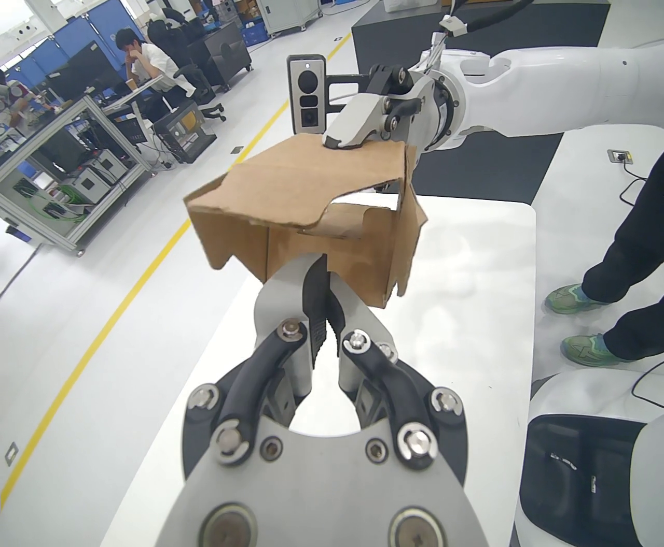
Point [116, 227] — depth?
92.0 in from the camera.
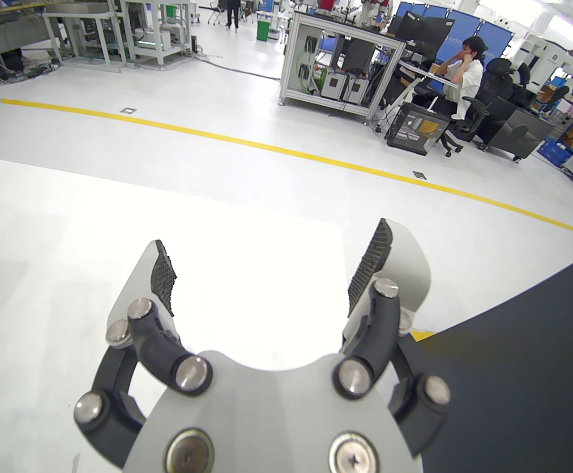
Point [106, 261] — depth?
12.7 in from the camera.
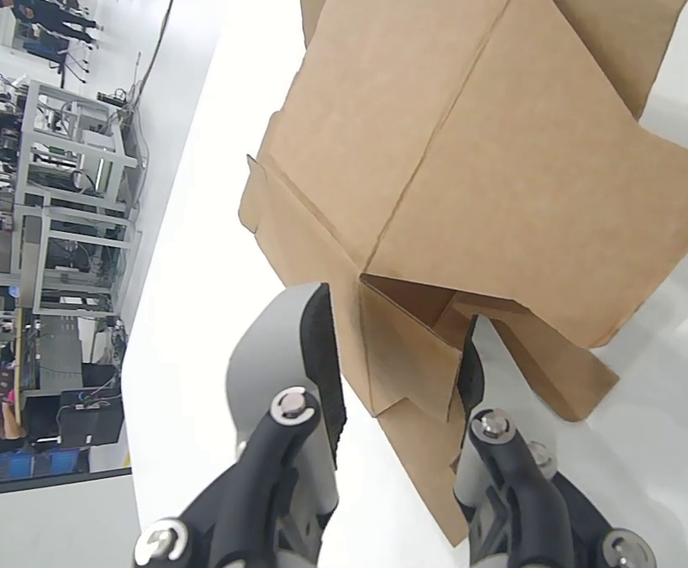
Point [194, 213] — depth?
15.4 in from the camera.
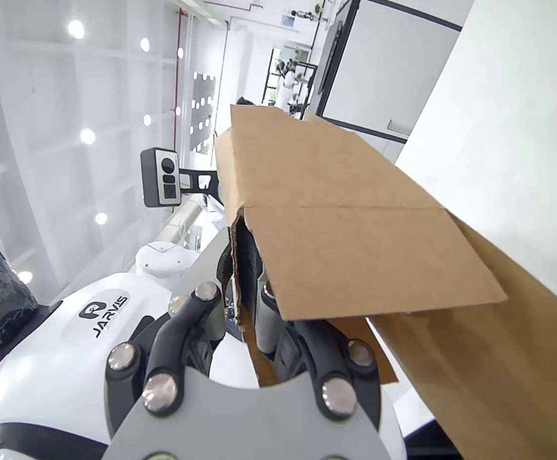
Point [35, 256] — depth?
118.1 in from the camera.
